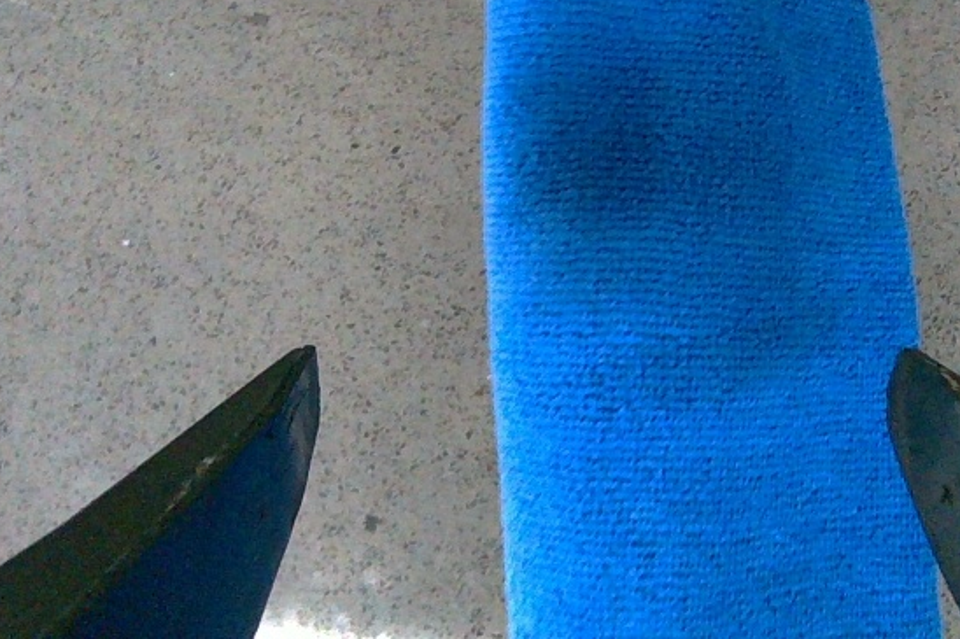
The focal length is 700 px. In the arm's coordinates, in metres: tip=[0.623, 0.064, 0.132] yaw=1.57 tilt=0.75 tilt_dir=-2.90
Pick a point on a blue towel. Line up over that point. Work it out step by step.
Blue towel: pixel (701, 287)
Spot straight below the gripper: (619, 374)
Gap right in the image ≈ 0.018 m
Gap up in the image ≈ 0.019 m
Image right, in the arm's axes = (cos(yaw), sin(yaw)) = (cos(1.57), sin(1.57)) = (0.001, 1.000)
Image up, in the arm's axes = (-sin(yaw), cos(yaw)) = (-1.000, 0.001)
Move = gap right × image right + gap up × image up = 0.018 × (0.001, 1.000) + 0.019 × (-1.000, 0.001) = (-0.019, 0.018) m
Target = tip + move = (0.623, 0.064) + (-0.019, 0.018) = (0.604, 0.082) m
Length of the move = √((-0.019)² + 0.018²) = 0.026 m
Lined up already (within 0.02 m)? 0.026 ≥ 0.02, so no
